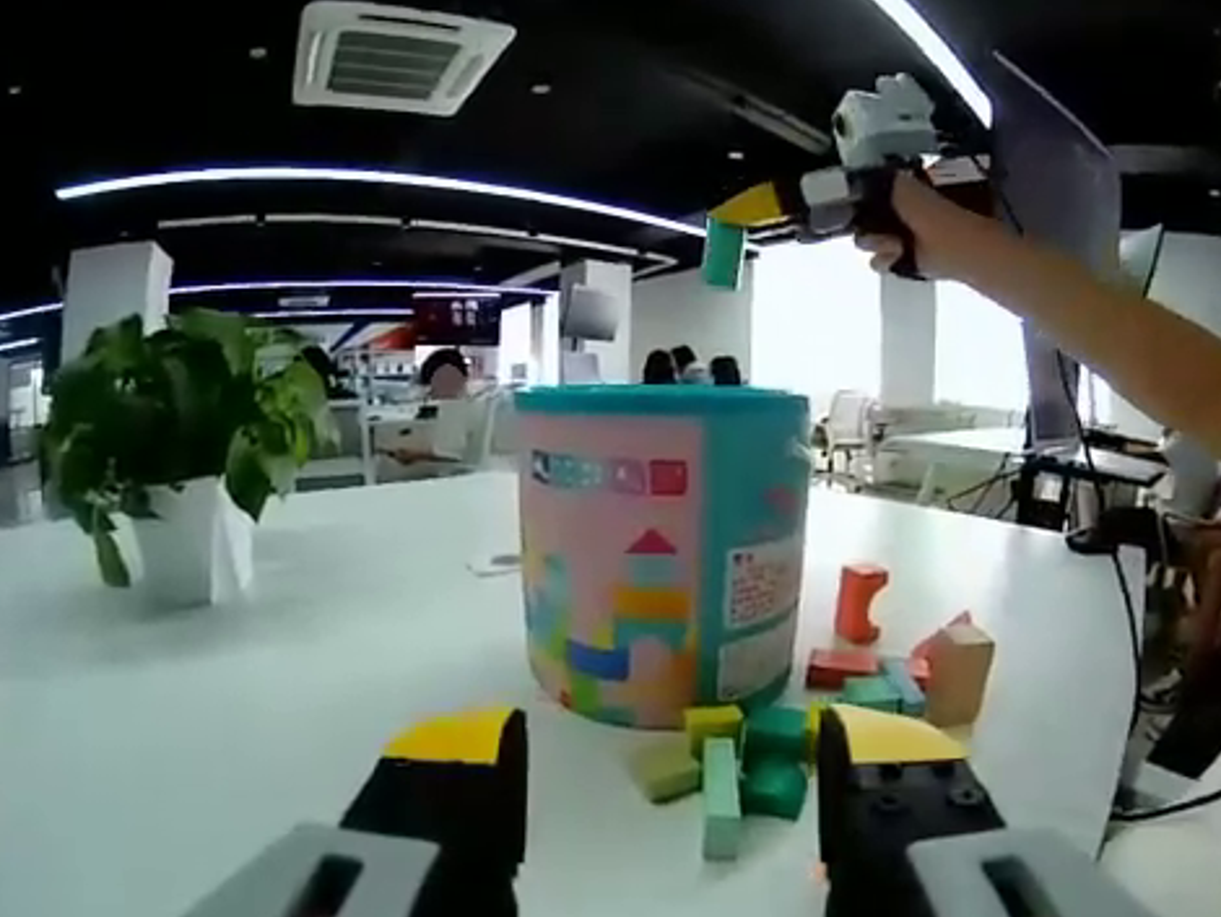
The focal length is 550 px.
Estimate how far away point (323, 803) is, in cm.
20.7
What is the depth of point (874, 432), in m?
4.462
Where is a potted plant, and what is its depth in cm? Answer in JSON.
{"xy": [188, 422], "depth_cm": 33.7}
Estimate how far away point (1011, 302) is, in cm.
33.6
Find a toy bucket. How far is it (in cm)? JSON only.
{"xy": [661, 492], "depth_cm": 28.4}
